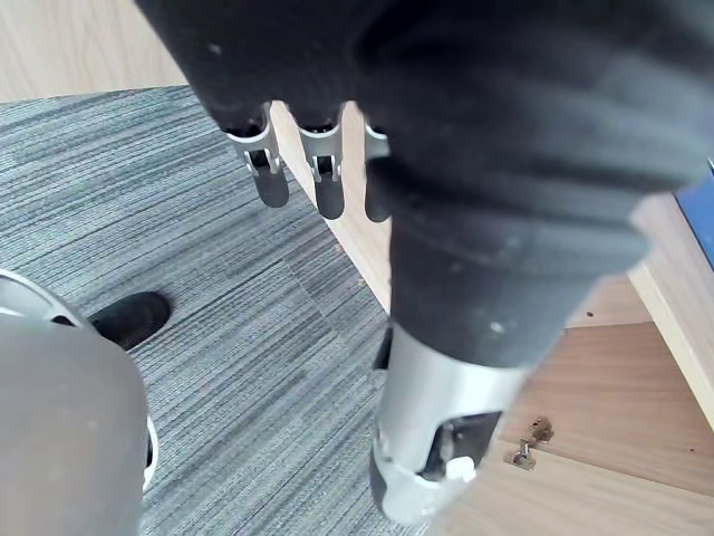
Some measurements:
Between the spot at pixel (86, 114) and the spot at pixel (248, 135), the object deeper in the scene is the spot at pixel (86, 114).
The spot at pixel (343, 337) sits 25.8 inches from the camera.
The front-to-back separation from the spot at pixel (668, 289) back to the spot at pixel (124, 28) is 4.1 inches.
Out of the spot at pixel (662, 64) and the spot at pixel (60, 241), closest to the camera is the spot at pixel (662, 64).
